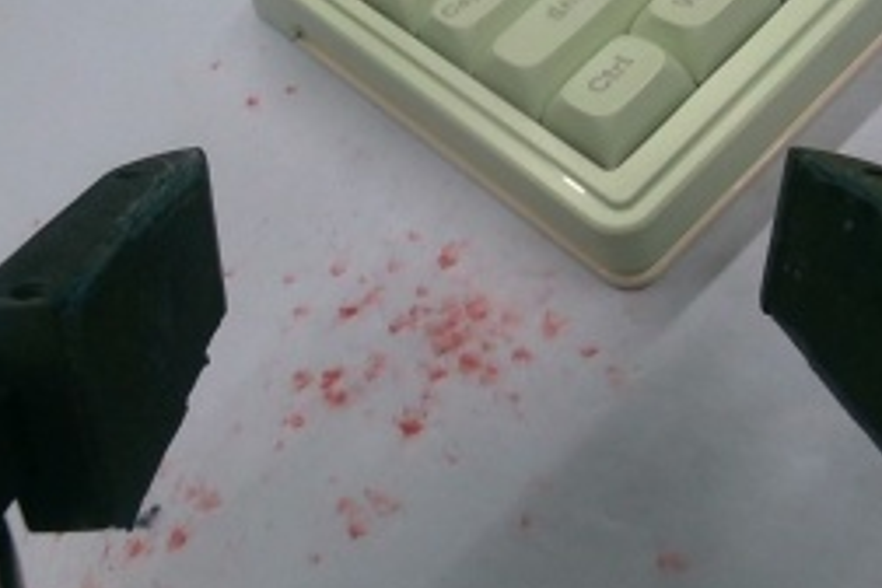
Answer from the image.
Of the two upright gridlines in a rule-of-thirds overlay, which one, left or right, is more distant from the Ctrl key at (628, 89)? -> left
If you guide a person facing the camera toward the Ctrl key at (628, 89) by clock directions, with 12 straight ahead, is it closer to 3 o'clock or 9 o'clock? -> 9 o'clock
